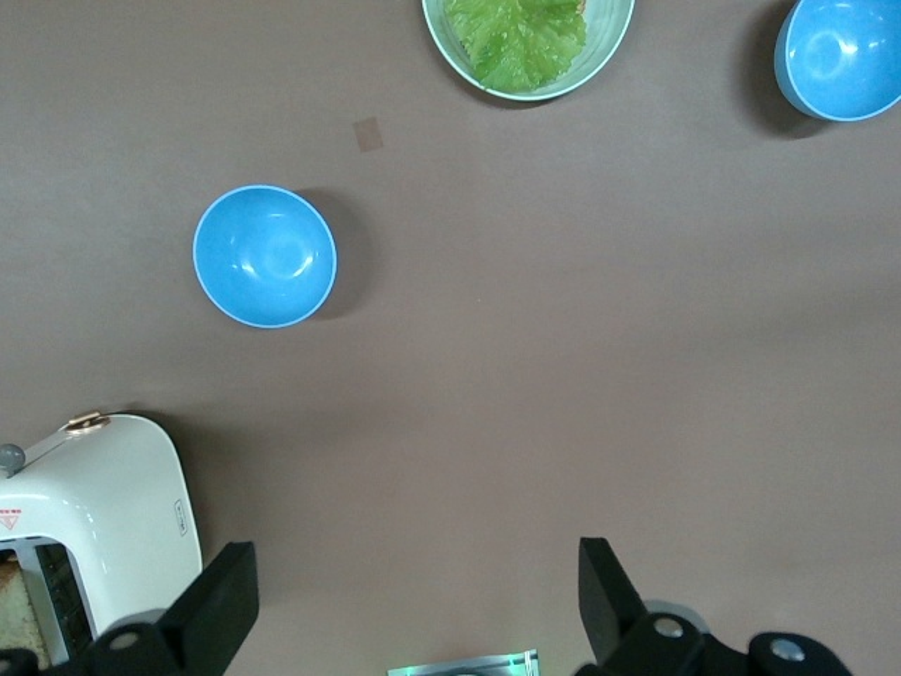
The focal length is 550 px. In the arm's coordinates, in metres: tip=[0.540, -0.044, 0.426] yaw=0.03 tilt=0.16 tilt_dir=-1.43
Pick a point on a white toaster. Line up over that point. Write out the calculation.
White toaster: pixel (92, 523)
Where the gripper would land: (437, 301)
Gap right in the picture ≈ -0.304 m
Gap up in the picture ≈ -0.161 m
Picture right, in the arm's axes = (cos(yaw), sin(yaw)) = (cos(0.03), sin(0.03)) = (1.000, 0.030)
Picture up, in the arm's axes = (-sin(yaw), cos(yaw)) = (-0.030, 1.000)
Move = gap right × picture right + gap up × picture up = -0.304 × (1.000, 0.030) + (-0.161) × (-0.030, 1.000) = (-0.299, -0.170) m
New position = tip + move = (0.540, -0.044) + (-0.299, -0.170) = (0.241, -0.214) m
Distance to move = √((-0.299)² + (-0.170)²) = 0.344 m
Lined up before moving (within 0.02 m)? 0.344 ≥ 0.02, so no
